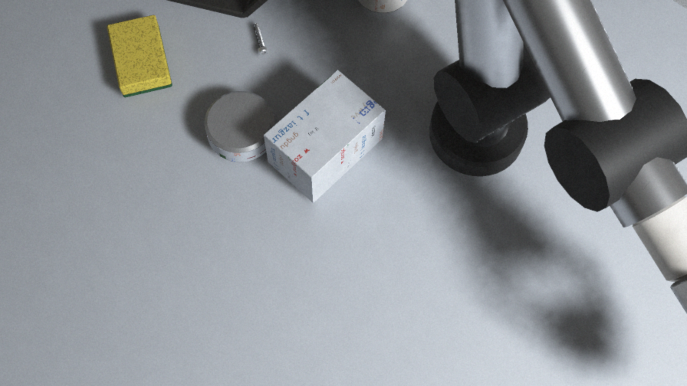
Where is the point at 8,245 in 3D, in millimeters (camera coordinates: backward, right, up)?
(-996, -395, -62)

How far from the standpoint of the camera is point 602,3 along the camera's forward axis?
44.89 inches

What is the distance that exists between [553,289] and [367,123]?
0.950 ft

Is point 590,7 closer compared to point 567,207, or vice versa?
point 590,7

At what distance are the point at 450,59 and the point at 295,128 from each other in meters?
0.25

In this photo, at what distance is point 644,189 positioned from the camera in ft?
2.48

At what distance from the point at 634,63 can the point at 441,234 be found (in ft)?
1.17

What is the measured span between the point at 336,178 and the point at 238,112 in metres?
0.14

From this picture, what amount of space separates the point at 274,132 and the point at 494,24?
28.4 cm

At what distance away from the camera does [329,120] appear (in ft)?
3.22

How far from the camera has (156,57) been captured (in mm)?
1069

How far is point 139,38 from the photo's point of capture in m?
1.08

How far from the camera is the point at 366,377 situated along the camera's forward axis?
940mm

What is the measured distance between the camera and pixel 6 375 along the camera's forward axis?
3.073 feet

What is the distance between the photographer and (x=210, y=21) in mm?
1122

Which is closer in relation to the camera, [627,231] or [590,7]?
[590,7]

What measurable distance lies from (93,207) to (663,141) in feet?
2.11

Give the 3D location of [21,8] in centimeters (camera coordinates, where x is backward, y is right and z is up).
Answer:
(-112.7, -43.0, 24.6)

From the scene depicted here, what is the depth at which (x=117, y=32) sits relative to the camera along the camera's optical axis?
1083 mm

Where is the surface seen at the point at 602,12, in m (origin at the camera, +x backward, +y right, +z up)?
(-1.134, 0.347, 0.242)
